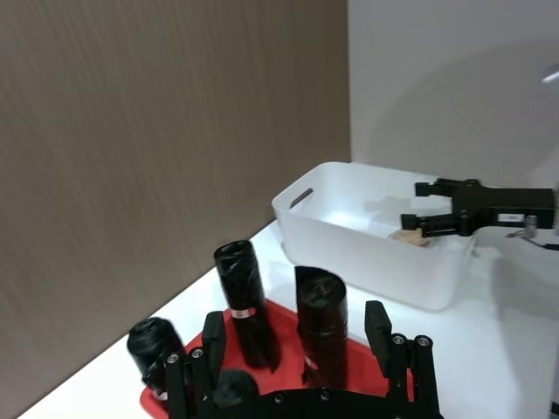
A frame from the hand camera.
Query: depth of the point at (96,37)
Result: The estimated depth of the point at (96,37) from the camera is 0.396 metres.
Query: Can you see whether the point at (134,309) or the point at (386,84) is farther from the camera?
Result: Depth comparison of the point at (134,309) and the point at (386,84): the farther is the point at (386,84).
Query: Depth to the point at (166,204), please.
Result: Measured from the camera, the point at (166,204) is 0.522 metres away.
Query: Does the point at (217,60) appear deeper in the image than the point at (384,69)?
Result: No
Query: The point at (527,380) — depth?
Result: From the viewpoint of this photo, the point at (527,380) is 0.386 metres away.
